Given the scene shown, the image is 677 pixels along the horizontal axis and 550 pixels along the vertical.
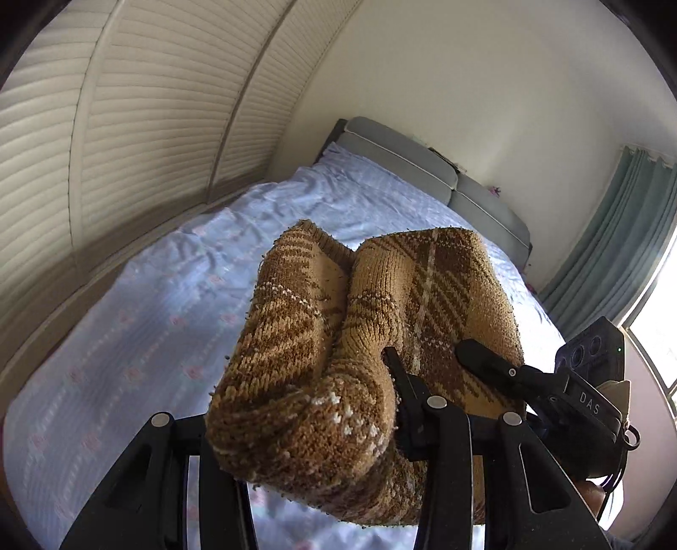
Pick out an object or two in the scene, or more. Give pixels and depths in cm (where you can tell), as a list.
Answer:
- grey padded headboard (423, 157): 164.2 cm
- bed (161, 305): 25.4 cm
- green curtain (626, 237)

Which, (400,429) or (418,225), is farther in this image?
(418,225)

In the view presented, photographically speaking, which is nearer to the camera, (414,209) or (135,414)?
(135,414)

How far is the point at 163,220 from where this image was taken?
1011 mm

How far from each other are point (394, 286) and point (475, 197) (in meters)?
1.993

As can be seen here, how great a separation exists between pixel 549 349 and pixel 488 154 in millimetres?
1724

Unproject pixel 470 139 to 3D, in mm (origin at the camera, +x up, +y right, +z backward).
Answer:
(1224, 1121, -1684)

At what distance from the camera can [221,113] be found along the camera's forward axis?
964mm

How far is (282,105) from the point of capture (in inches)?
59.77

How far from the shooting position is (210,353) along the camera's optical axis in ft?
0.819

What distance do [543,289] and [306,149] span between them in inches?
107.07

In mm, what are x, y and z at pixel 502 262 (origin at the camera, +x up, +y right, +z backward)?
(161, 1096, -1437)

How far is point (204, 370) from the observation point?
0.232 m

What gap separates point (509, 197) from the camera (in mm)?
1841

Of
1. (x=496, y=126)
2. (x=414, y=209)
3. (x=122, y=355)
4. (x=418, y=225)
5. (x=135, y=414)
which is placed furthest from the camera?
(x=496, y=126)

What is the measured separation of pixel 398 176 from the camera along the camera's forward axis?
161.1cm

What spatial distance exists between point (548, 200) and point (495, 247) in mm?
1053

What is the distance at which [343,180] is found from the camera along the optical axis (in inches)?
46.10
